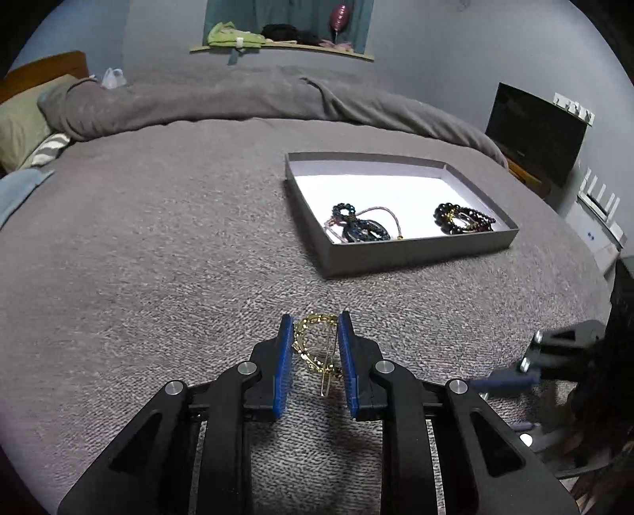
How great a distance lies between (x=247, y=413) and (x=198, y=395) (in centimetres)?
2.0

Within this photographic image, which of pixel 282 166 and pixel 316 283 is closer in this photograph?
pixel 316 283

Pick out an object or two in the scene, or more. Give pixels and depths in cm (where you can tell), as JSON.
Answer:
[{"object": "gold wreath brooch", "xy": [313, 348]}, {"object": "folded duvet", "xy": [237, 99], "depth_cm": 54.4}, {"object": "grey tray", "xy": [396, 253], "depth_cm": 20.1}]

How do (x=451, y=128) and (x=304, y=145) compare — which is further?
(x=451, y=128)

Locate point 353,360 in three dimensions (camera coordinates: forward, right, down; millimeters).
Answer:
(82, 13, 35)

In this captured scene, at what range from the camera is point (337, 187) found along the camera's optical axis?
0.312m

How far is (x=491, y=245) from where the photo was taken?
249 millimetres

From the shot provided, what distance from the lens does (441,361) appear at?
5.88 inches

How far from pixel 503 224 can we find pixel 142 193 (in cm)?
52.4

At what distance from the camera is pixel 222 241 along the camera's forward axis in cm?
22.0

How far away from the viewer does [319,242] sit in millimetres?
201

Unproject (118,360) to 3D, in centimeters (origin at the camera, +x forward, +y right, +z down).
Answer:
(11.7, -13.9, 6.9)

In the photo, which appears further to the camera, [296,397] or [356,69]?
[356,69]

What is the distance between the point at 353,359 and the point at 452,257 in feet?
0.679

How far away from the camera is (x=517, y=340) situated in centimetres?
15.9

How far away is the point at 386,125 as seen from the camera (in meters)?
0.630

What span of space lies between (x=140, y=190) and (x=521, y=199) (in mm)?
786

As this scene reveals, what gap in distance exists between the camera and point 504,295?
20.2 centimetres
